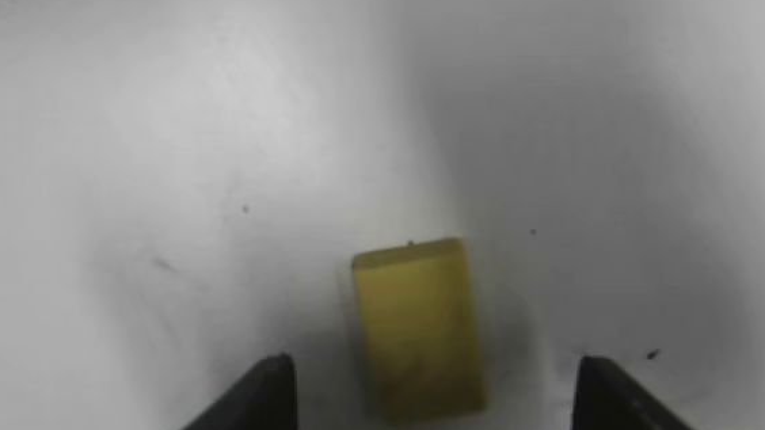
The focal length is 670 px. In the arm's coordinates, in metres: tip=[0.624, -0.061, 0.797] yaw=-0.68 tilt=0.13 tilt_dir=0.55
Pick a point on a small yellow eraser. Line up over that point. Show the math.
Small yellow eraser: at (417, 327)
Spot straight below the gripper: (427, 363)
Offset right in the picture ≈ -0.002 m
Offset up in the picture ≈ 0.007 m
Picture right, in the arm's axes = (cos(yaw), sin(yaw)) = (cos(-0.68), sin(-0.68)) = (0.778, -0.629)
Picture up, in the arm's axes = (-sin(yaw), cos(yaw)) = (0.629, 0.778)
Move = offset right × picture right + offset up × picture up = -0.002 × (0.778, -0.629) + 0.007 × (0.629, 0.778) = (0.003, 0.007) m
Goal = tip + move = (0.624, -0.061) + (0.003, 0.007) = (0.627, -0.054) m
Distance to move = √(0.003² + 0.007²) = 0.008 m
Lined up already (within 0.02 m)? 0.008 < 0.02, so yes
